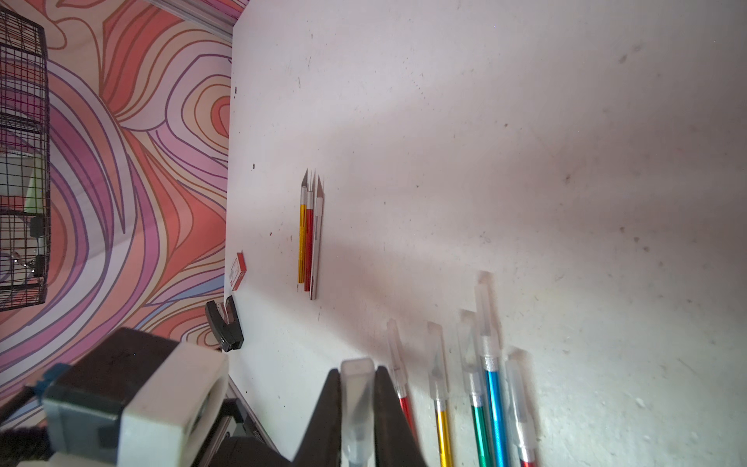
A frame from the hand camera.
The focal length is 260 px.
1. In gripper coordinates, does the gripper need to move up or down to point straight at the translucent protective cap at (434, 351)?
down
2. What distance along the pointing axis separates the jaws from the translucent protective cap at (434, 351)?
3.1in
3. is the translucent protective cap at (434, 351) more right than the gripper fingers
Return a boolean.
true
